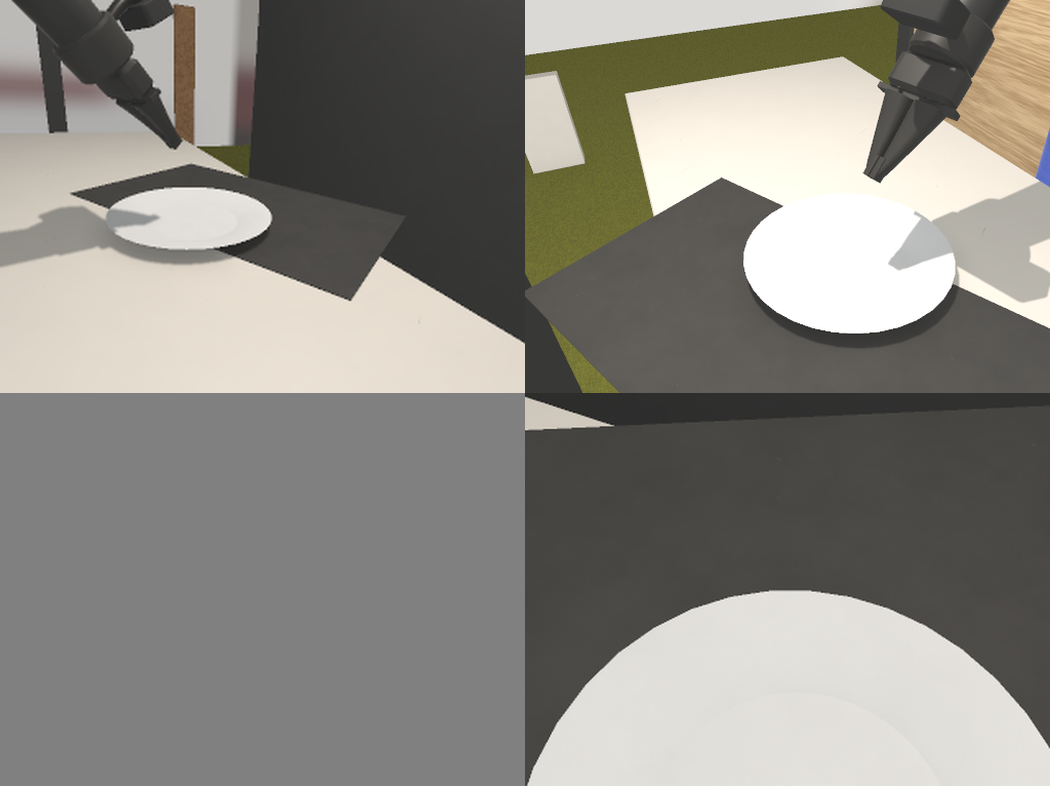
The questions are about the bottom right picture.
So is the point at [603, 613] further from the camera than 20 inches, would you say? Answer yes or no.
no
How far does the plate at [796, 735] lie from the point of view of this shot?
10.0 inches
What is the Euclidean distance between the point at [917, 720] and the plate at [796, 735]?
2.2 inches
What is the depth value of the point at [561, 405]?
33.1 inches
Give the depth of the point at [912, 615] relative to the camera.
11.7 inches
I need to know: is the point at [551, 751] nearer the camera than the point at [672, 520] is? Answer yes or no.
yes
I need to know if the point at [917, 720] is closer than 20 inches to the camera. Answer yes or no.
yes
